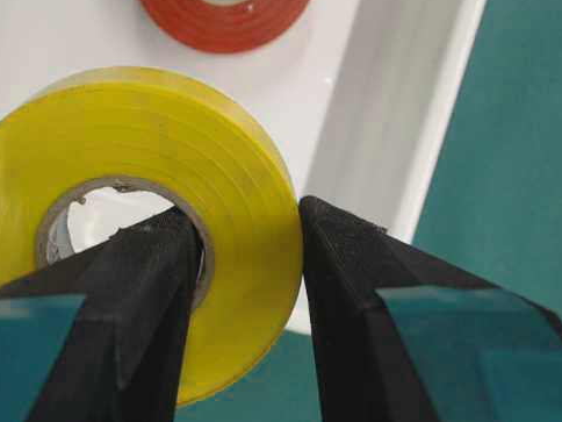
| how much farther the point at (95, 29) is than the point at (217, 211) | 15.7 centimeters |
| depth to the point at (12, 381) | 7.6 centimeters |
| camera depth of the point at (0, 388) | 7.5 centimeters |
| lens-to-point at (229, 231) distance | 14.8 centimeters |
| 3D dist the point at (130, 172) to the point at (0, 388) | 7.2 centimeters |
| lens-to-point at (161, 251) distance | 11.9 centimeters |
